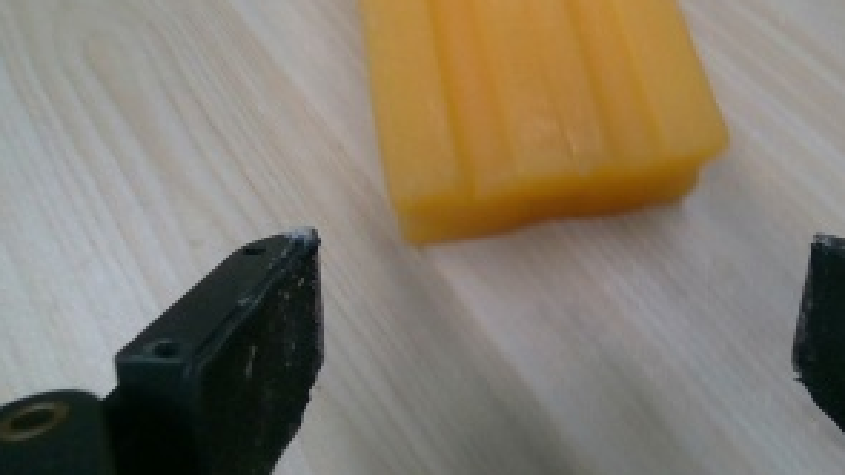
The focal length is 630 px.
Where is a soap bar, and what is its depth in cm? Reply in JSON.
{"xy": [551, 118], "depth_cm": 13.2}
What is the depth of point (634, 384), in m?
0.140
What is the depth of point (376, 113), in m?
0.130
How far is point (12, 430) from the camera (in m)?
0.058
